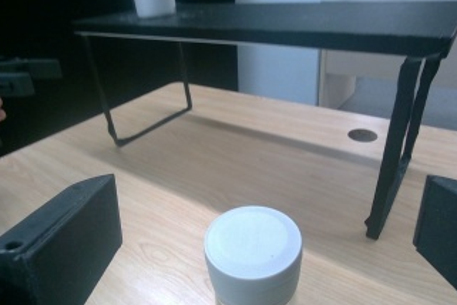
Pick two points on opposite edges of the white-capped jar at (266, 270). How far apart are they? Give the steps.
Physical size ≈ 6.2 cm
Opposite edges: (208, 270), (299, 270)
Size in pixels = 299 - 208 = 91 px
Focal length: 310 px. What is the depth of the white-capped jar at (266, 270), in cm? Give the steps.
Distance from the camera = focal length * physical size / size in pixels = 310 * 6.2 / 91 = 21.1 cm
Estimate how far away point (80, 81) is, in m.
1.404
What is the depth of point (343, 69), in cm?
175.3
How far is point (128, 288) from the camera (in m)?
0.371
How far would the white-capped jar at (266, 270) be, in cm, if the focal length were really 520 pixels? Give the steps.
Distance from the camera = focal length * physical size / size in pixels = 520 * 6.2 / 91 = 35.4 cm
